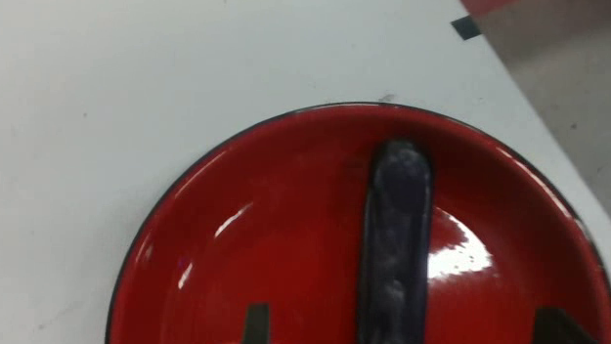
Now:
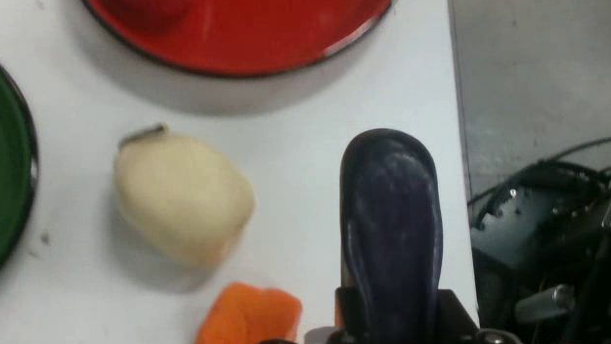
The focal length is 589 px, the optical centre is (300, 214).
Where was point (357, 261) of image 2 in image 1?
moved
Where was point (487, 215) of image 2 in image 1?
out of view
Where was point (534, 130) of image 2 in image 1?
out of view
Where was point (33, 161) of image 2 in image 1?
out of view
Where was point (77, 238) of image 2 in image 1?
out of view
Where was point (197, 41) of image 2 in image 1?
out of view
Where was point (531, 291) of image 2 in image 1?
out of view
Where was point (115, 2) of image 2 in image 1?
out of view
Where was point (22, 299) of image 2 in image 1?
out of view
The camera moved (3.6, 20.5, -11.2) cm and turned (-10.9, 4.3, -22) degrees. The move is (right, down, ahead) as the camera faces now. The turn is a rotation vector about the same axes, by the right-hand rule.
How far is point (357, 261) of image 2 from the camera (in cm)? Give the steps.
Same point in image 1: it moved, so can't triangulate
Depth ≈ 17.6 cm
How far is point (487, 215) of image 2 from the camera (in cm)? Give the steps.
Same point in image 1: out of view, so can't triangulate
Depth ≈ 84.5 cm
